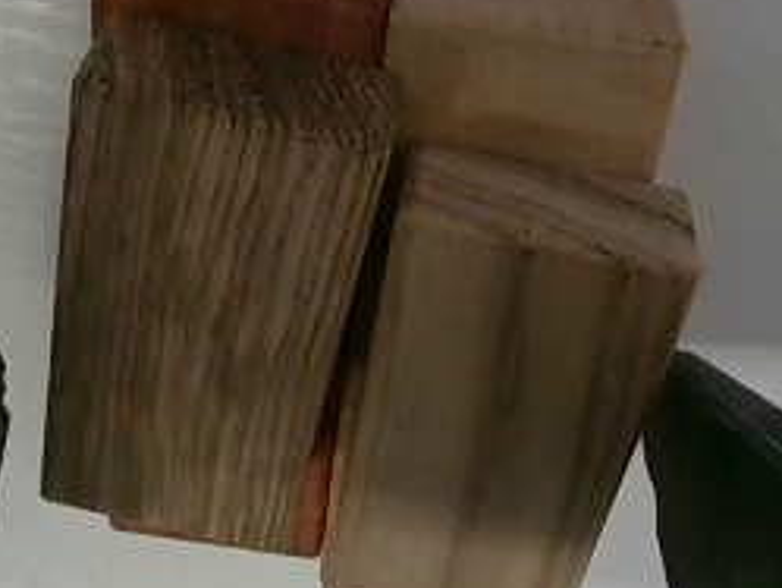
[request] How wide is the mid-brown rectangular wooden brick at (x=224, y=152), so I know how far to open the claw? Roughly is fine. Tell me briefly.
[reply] About 30 millimetres, judging by the image.
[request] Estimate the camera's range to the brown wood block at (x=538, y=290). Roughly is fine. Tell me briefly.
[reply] Maybe 122 millimetres.
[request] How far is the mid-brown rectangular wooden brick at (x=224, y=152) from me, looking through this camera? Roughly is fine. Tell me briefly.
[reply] Somewhere near 116 millimetres.
